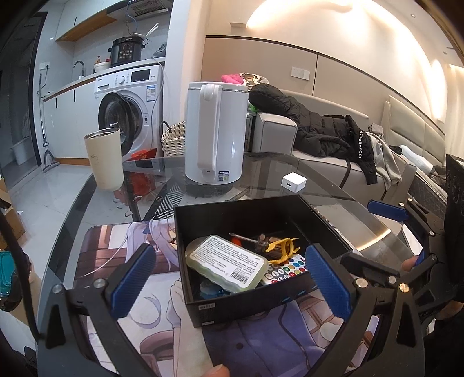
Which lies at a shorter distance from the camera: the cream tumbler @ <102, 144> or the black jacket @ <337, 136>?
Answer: the cream tumbler
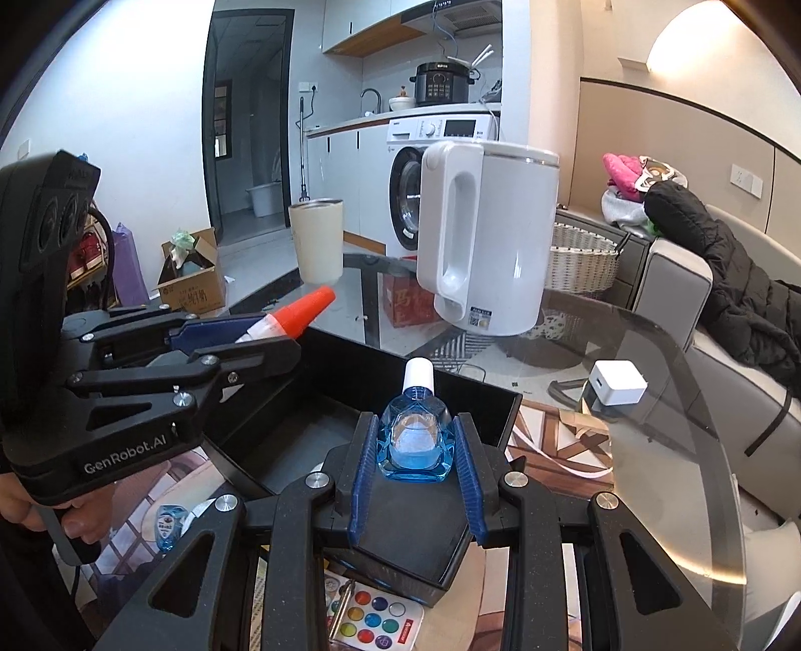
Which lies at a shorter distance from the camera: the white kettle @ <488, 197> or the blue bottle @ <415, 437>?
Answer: the blue bottle
